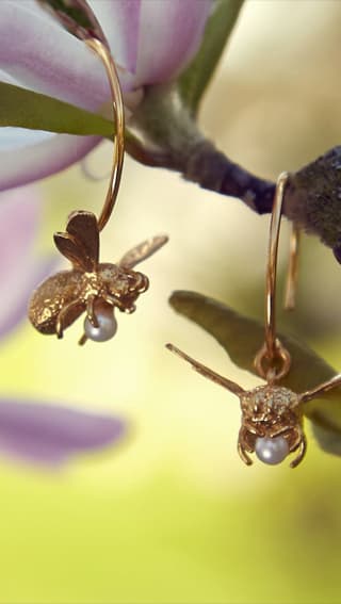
1. How long do you think the earring wire loop near column 272, row 339 is?
[A] 1.7 inches
[B] 3.1 inches
[C] 0.9 inches
[C] 0.9 inches
2. How far does the camera sit from the gold bee earring near column 84, row 254?
[A] 45.2 inches
[B] 5.8 inches
[C] 22.7 inches
[D] 11.4 inches
[B] 5.8 inches
3. How long is the gold bee earring near column 84, row 254, measured along its longest visible side?
[A] 2.1 inches
[B] 1.3 inches
[B] 1.3 inches
